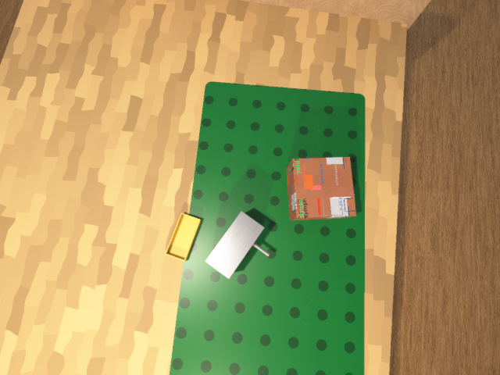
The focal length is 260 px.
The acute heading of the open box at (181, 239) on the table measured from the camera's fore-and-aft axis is 16 degrees.
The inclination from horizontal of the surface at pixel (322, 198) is 0 degrees.
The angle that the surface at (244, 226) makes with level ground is 0 degrees.
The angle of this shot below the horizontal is 80 degrees.
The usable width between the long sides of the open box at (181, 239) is 4 centimeters.
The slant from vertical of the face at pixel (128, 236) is 90 degrees.
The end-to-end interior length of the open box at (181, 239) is 8 centimeters.
